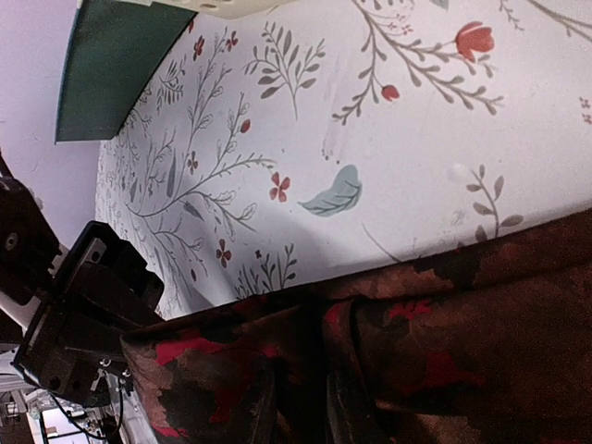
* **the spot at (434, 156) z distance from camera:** 79mm
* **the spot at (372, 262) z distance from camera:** 95mm
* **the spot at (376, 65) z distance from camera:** 90mm
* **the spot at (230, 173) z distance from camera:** 151mm
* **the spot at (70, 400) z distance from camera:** 124mm
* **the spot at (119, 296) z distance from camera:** 131mm
